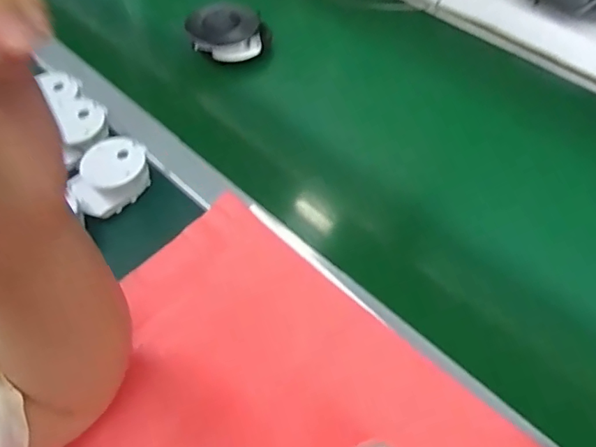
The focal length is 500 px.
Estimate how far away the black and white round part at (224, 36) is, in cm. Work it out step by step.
Opposite edges: (184, 27), (260, 27)
Real span ≈ 9.9 cm
Span in the image = 260 − 184 = 76 px
Distance from the camera = focal length × real span / span in the image = 500 × 9.9 / 76 = 65.1 cm
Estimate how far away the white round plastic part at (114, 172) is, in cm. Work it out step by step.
Opposite edges: (75, 198), (145, 148)
Real span ≈ 8.9 cm
Span in the image = √((145 − 75)² + (198 − 148)²) = 86 px
Distance from the camera = focal length × real span / span in the image = 500 × 8.9 / 86 = 51.7 cm
